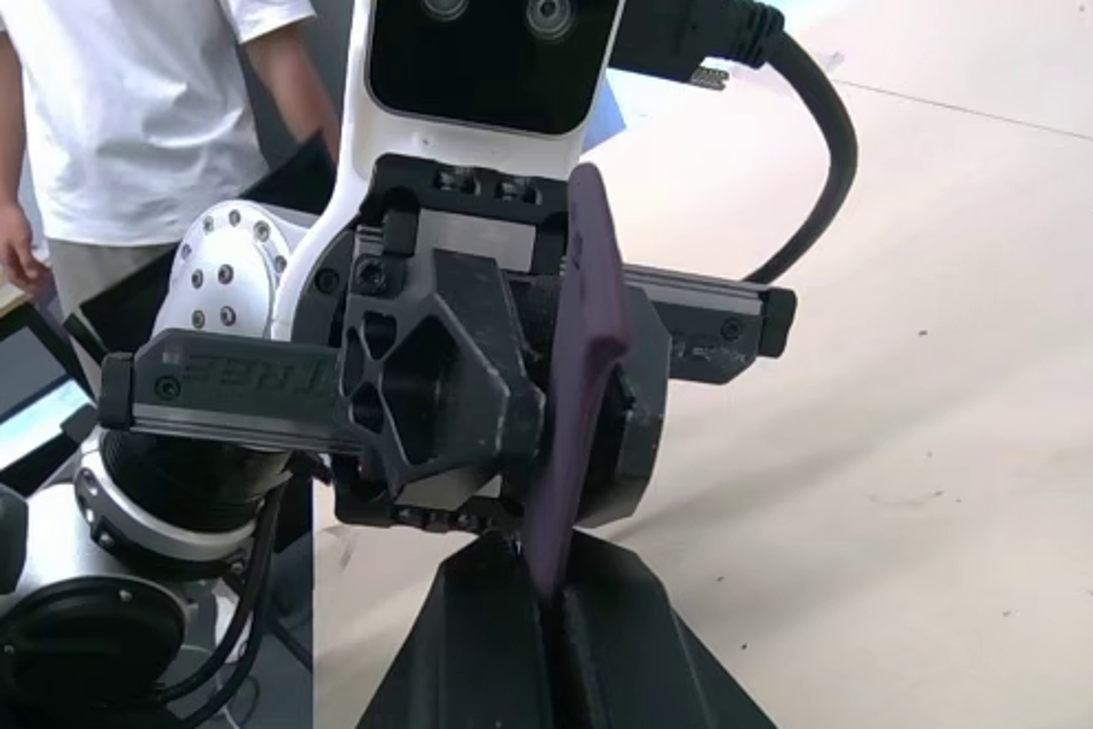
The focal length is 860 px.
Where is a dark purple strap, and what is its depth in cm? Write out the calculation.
Location: (582, 360)
Endpoints: (554, 592), (608, 204)
Size in pixels = sqrt((608 - 554)**2 + (592 - 204)**2) = 392 px
Real size ~ 3.6 cm
Distance = focal length * real size / size in pixels = 860 * 3.6 / 392 = 7.9 cm
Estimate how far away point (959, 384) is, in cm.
29.6
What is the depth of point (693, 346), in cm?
17.6
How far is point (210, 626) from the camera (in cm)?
37.9
